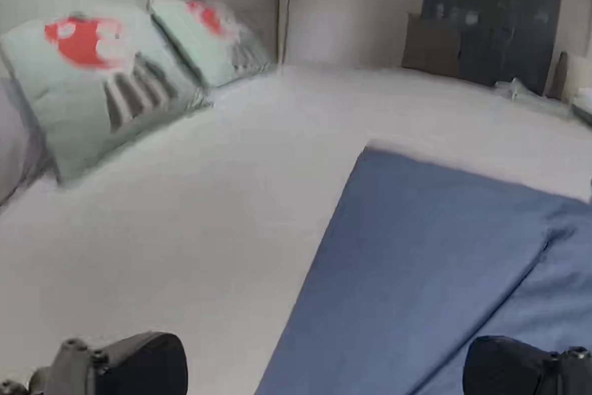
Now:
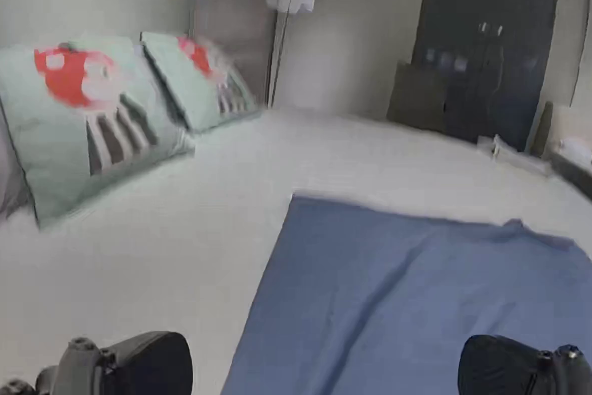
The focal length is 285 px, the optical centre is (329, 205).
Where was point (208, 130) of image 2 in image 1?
[225, 85]
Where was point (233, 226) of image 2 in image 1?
[263, 161]
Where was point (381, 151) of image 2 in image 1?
[400, 94]
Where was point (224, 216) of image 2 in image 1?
[252, 154]
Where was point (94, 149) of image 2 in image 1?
[113, 106]
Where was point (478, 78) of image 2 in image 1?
[491, 28]
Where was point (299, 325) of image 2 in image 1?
[341, 243]
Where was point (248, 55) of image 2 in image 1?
[255, 16]
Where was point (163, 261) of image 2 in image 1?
[194, 197]
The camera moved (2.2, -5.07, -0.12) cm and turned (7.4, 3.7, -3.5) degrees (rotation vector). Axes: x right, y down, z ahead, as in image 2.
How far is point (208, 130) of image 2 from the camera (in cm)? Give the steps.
Match in image 1: (225, 85)
Lens distortion: too large to triangulate
Depth: about 82.7 cm
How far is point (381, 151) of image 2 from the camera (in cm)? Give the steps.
Match in image 1: (400, 94)
Lens distortion: too large to triangulate
Depth: about 87.6 cm
